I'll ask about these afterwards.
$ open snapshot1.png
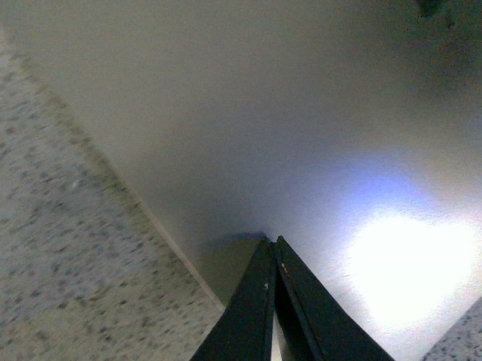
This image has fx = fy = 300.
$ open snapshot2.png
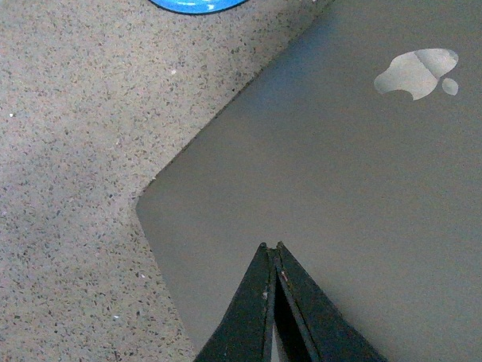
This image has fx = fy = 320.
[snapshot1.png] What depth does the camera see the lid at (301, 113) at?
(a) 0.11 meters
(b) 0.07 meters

a

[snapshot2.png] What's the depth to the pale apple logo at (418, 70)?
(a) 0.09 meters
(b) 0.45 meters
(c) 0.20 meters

c

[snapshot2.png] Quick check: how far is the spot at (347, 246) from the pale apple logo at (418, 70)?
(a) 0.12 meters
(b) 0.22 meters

a

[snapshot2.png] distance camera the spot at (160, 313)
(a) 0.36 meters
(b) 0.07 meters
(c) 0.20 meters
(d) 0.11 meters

c

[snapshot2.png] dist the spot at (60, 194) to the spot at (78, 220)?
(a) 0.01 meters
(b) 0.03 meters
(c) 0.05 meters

b

